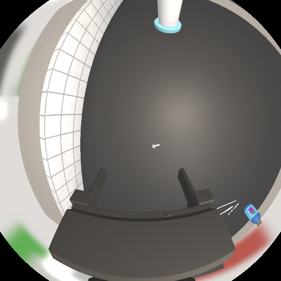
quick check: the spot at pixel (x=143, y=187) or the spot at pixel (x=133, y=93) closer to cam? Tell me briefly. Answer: Looks like the spot at pixel (x=133, y=93).
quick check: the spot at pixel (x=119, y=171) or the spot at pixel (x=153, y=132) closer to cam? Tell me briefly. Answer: Looks like the spot at pixel (x=153, y=132).
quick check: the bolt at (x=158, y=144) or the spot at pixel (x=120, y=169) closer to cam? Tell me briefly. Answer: Looks like the bolt at (x=158, y=144).
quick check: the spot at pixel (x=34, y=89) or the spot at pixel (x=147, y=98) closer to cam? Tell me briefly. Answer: Looks like the spot at pixel (x=147, y=98).
